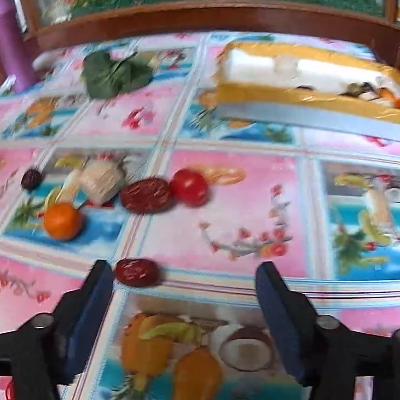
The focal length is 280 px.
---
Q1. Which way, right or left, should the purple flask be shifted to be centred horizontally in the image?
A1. right

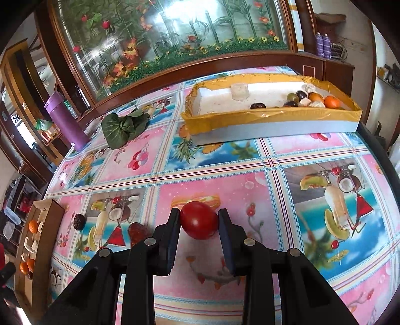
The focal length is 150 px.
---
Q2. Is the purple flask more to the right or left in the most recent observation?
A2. left

